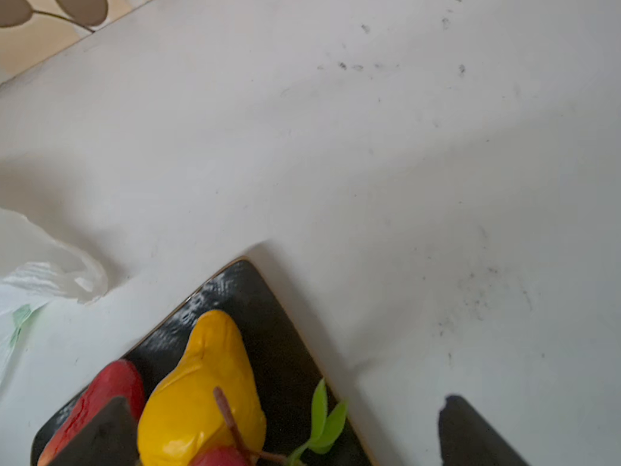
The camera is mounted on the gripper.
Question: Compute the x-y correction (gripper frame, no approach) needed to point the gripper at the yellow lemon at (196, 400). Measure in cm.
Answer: Go 4 centimetres to the left and 8 centimetres down.

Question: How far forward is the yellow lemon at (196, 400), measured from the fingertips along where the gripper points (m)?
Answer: 0.07 metres from the fingertips.

